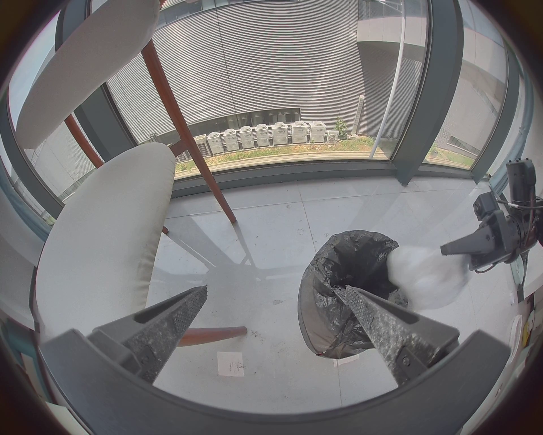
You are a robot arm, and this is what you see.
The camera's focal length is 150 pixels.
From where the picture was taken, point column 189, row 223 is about 632 mm away.
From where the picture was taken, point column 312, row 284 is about 252 mm away.
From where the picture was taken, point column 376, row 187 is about 683 mm away.
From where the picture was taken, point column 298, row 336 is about 371 mm away.
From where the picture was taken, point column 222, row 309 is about 430 mm away.
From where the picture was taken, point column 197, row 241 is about 577 mm away.
